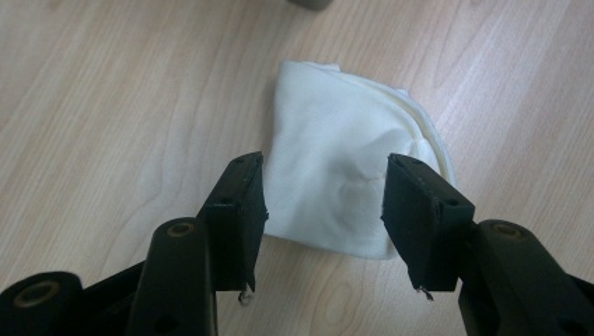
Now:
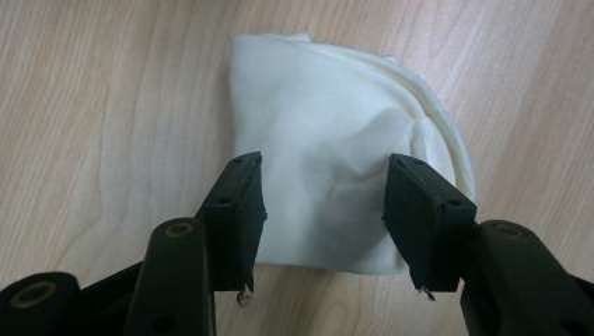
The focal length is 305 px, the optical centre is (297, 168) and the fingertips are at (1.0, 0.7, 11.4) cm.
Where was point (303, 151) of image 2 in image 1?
[323, 154]
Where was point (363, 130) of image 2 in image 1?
[372, 143]
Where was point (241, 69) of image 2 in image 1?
[285, 86]
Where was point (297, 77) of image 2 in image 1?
[326, 97]
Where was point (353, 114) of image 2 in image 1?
[366, 129]
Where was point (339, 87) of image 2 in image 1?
[358, 108]
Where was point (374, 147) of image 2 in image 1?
[379, 157]
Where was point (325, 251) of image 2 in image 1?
[337, 234]
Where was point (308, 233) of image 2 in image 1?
[321, 220]
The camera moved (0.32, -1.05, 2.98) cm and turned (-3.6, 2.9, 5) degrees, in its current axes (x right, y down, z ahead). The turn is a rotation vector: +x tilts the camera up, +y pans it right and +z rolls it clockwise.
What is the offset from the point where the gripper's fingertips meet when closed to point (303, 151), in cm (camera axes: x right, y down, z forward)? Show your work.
Match in image 1: (323, 154)
Lens distortion: small
Without the rotation = (323, 154) rotated by (3.6, -2.9, -5) degrees = (305, 133)
Parallax in y = 133 - 151 = -18 px
Pixels from centre = 133 - 168 = -35 px
Depth = (focal length × move down - pixels from centre × move ahead) / parallax = (305 × (-1.05) - (-35) × 2.98) / (-18) = (-320.25 - (-104.3)) / (-18) = -215.95 / (-18) = 12.0 cm
Right of the camera = (x - centre x) × depth / focal length = (303 - 297) × 12.0 / 305 = 0.2 cm
Down from the camera = (y - centre y) × depth / focal length = (151 - 168) × 12.0 / 305 = -0.7 cm
From the fingertips = (right, down, depth) - fingertips = (0.2, -0.7, 12.0) - (1.0, 0.7, 11.4) = (-0.8, -1.4, 0.6) cm
Would closing now pinch that exact spot? maybe
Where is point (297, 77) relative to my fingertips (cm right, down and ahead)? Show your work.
Match in image 1: (326, 97)
Lens distortion: small
Without the rotation = (326, 97) rotated by (3.6, -2.9, -5) degrees = (304, 75)
Parallax in x = 304 - 297 = 7 px, too small to triangulate
Estimated depth ≈ 11.7 cm
Right of the camera = (x - centre x) × depth / focal length = (297 - 297) × 11.7 / 305 = 0.0 cm
Down from the camera = (y - centre y) × depth / focal length = (77 - 168) × 11.7 / 305 = -3.5 cm
From the fingertips = (right, down, depth) - fingertips = (0.0, -3.5, 11.7) - (1.0, 0.7, 11.4) = (-1.0, -4.2, 0.3) cm
Would closing now pinch that exact spot? no
